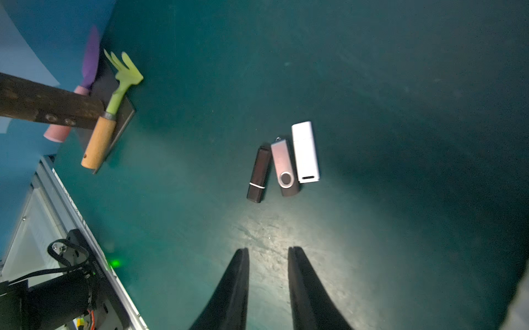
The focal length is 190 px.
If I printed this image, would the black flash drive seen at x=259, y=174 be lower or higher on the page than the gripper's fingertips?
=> Higher.
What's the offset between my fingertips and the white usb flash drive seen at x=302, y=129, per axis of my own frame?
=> 3.8 cm to the right; 2.8 cm up; 12.0 cm forward.
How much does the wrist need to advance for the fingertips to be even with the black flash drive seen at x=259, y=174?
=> 11.0 cm.
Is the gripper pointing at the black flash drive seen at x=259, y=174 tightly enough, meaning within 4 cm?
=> Yes.
